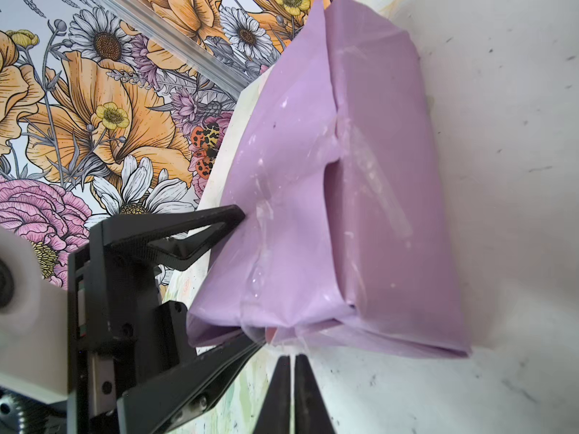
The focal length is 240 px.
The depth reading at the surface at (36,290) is 0.092 meters.
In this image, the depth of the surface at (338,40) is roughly 0.132 meters.
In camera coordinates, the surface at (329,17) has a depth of 0.150 meters.
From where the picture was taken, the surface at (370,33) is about 0.150 meters away.
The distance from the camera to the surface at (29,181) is 0.559 meters.
